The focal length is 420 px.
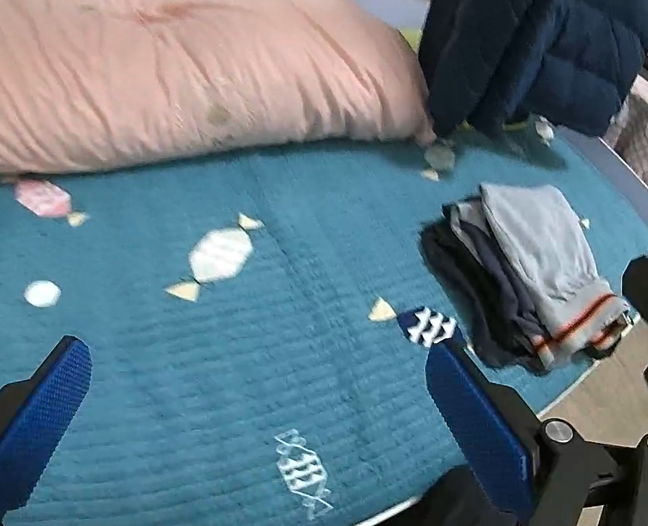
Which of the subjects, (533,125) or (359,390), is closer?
(359,390)

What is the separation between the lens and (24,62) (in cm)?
40.6

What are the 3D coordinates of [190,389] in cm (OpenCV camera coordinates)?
(-13.4, 13.4, 40.2)

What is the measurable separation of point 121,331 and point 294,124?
402mm

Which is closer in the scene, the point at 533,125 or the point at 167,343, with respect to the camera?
the point at 167,343

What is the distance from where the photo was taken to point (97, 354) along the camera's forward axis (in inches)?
15.33

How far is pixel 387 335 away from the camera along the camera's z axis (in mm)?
511

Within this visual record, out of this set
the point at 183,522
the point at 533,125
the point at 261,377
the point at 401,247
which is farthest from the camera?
the point at 533,125

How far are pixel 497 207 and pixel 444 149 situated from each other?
294mm

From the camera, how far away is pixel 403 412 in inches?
17.48

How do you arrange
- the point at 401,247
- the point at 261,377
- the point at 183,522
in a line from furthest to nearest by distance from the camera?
the point at 401,247, the point at 261,377, the point at 183,522

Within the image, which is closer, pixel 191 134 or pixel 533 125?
pixel 191 134

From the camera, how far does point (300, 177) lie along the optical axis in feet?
2.208

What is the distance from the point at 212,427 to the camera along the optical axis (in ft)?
1.258

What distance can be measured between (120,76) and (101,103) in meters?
0.048

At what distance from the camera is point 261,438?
0.388m

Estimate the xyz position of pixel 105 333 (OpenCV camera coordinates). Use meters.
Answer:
(-0.236, 0.083, 0.408)

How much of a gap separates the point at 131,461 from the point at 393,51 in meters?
0.740

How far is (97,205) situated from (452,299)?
1.735 ft

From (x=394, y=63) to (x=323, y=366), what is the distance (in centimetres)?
52.9

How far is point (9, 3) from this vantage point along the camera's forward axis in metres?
0.425

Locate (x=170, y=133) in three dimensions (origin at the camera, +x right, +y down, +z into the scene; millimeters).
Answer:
(-206, -176, 515)

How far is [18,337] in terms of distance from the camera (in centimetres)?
36.2
